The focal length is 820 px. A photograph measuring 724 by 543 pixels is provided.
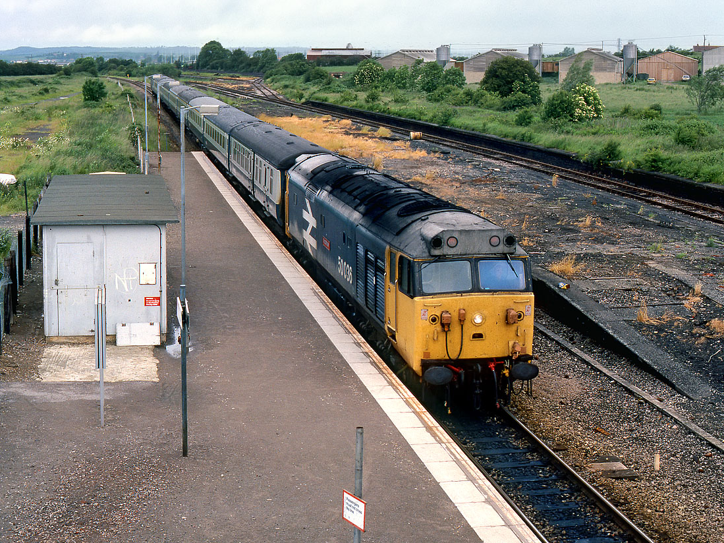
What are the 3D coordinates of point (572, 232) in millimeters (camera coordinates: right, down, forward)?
(7126, -1329, 27879)

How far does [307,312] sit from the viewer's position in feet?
56.9

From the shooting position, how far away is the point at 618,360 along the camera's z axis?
16.9 meters

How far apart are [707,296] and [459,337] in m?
10.1

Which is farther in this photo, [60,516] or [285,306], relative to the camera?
[285,306]

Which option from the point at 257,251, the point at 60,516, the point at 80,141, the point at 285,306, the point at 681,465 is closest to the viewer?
the point at 60,516

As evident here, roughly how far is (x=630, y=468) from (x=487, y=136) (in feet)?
145

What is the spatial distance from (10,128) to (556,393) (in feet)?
176

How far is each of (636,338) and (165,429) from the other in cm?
1032

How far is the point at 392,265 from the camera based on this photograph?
1360 cm

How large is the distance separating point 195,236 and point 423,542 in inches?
685

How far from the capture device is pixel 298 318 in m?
16.9

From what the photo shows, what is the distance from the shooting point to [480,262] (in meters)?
13.0

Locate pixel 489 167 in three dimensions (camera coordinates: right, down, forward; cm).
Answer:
(669, -546, 4329)

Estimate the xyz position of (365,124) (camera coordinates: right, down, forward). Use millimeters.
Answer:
(316, -11720, 65875)

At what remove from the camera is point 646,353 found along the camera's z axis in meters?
16.5

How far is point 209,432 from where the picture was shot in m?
11.5

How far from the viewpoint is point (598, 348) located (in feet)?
58.0

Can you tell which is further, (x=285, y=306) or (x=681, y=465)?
(x=285, y=306)

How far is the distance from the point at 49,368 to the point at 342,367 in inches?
194

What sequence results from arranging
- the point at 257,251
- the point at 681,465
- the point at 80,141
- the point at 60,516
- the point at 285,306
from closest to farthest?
the point at 60,516
the point at 681,465
the point at 285,306
the point at 257,251
the point at 80,141

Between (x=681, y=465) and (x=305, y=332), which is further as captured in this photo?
(x=305, y=332)

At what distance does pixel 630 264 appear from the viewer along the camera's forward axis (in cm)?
2345
